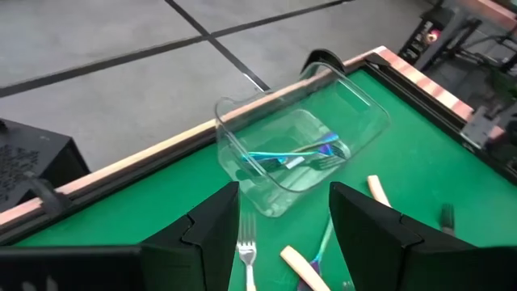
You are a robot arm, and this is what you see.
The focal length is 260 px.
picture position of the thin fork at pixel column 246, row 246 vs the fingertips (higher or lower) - Lower.
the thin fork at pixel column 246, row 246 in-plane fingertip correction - Left 3.0 cm, then down 18.7 cm.
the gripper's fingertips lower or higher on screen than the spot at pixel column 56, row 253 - Higher.
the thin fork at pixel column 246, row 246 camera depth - 34.9 cm.
